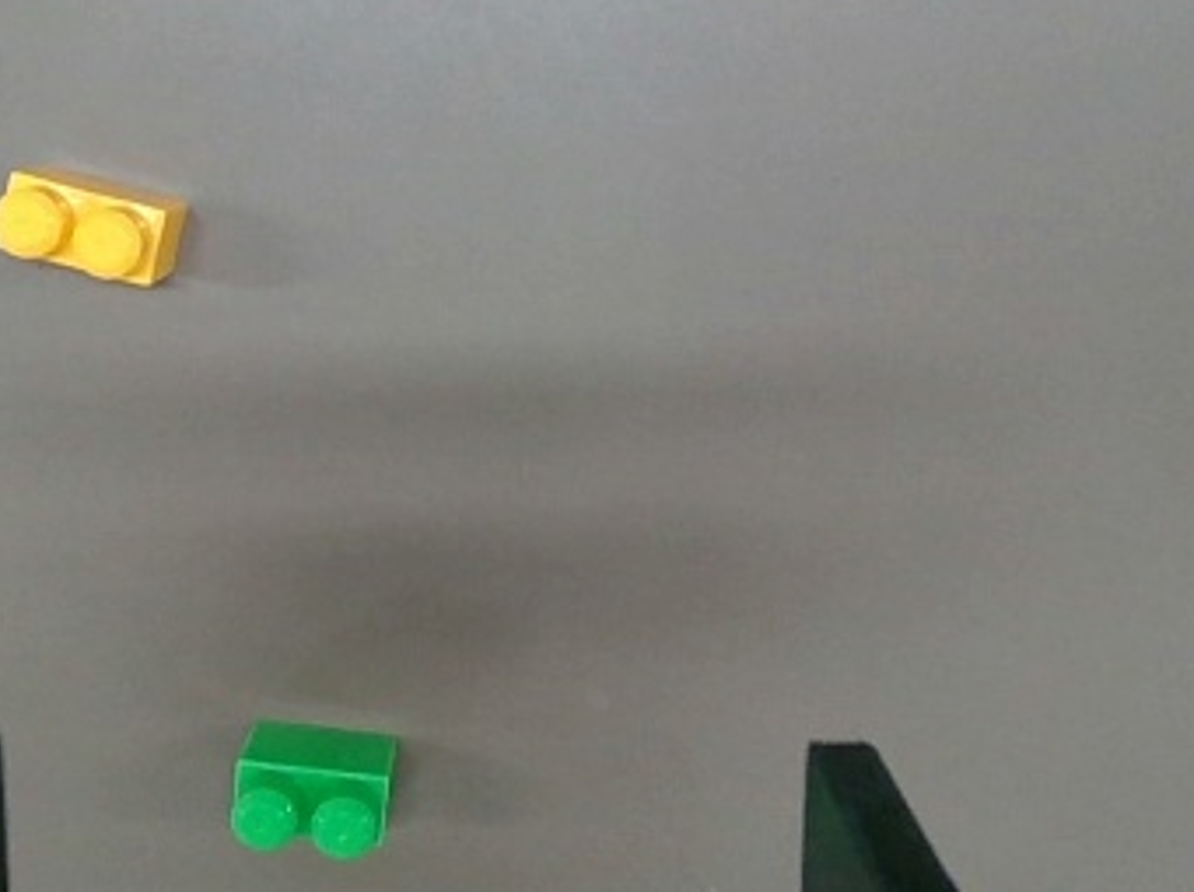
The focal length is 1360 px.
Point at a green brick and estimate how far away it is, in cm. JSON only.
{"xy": [313, 781], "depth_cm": 54.8}
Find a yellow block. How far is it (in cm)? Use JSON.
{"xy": [92, 225], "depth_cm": 51.5}
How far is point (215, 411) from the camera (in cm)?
57.0
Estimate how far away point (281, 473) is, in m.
0.57
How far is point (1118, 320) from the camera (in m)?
0.56
